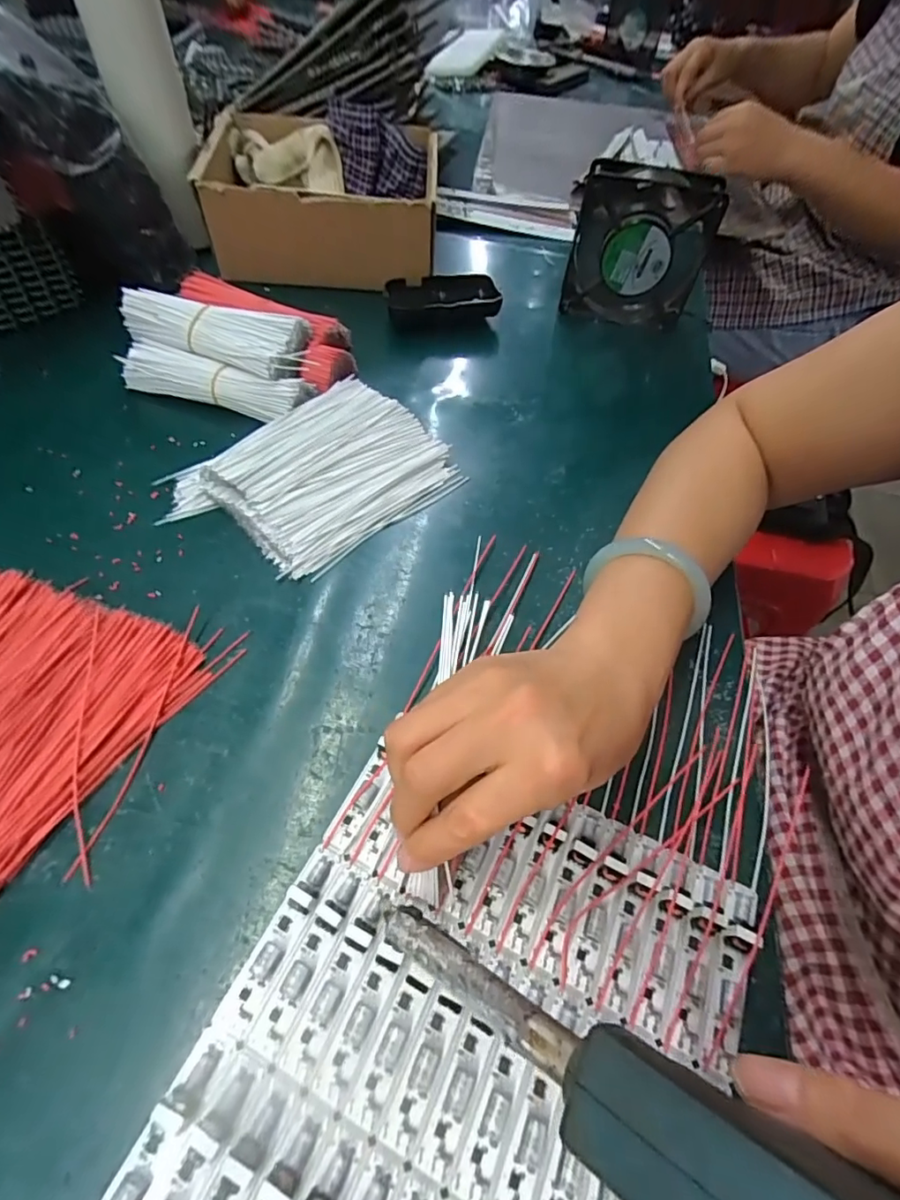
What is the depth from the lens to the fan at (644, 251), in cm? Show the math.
Edge pixels: (660, 167), (627, 324)
True span parallel to the image plane: about 15.0 cm
Span in pixels = sqrt((660 - 627)^2 + (324 - 167)^2) = 160 px
Focal length: about 520 px
Distance = focal length * true span / span in pixels = 520 * 15.0 / 160 = 48.8 cm
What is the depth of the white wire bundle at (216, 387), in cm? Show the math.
Edge pixels: (117, 358), (302, 403)
True span parallel to the image plane: about 15.0 cm
Span in pixels = sqrt((302 - 117)^2 + (403 - 358)^2) = 190 px
Distance = focal length * true span / span in pixels = 520 * 15.0 / 190 = 41.1 cm
